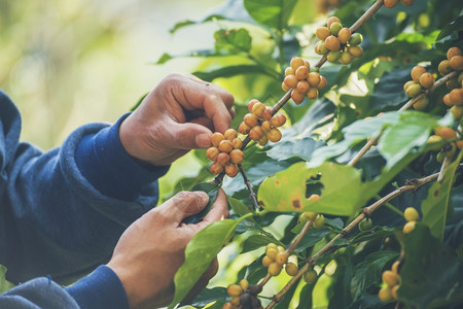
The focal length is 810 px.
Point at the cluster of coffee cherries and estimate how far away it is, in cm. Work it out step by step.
Position in the image: (337, 42)
Endpoints: (317, 28), (361, 56)
Apparent size = √((361 - 317)² + (56 - 28)²) = 52 px
True size ≈ 5.5 cm
Distance = focal length × true size / apparent size = 810 × 5.5 / 52 = 85.7 cm
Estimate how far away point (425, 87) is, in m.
0.818
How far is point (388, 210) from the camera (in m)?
0.887
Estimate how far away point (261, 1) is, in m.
1.136
